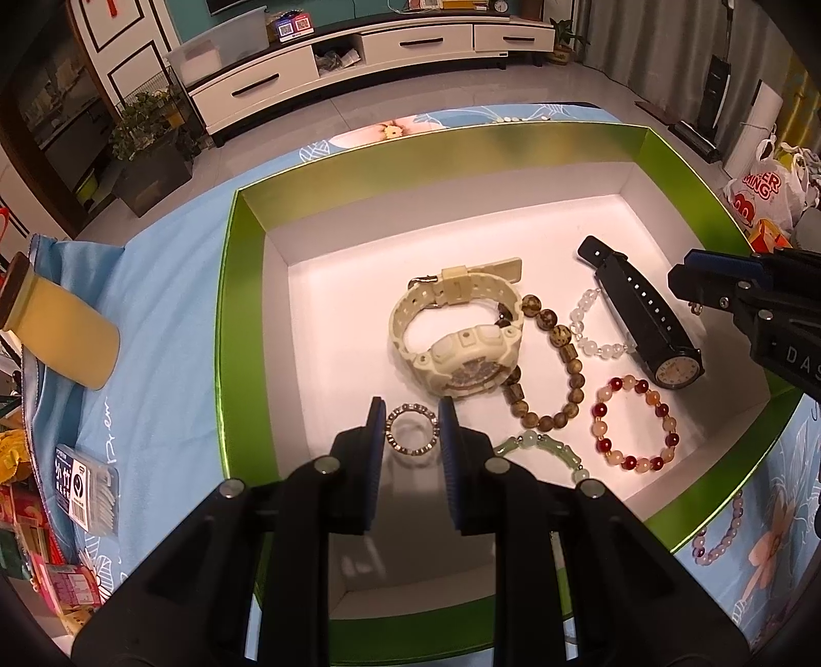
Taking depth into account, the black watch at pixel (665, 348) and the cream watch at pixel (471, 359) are 11.2 cm apart.
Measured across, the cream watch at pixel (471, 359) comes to 6.0 cm.
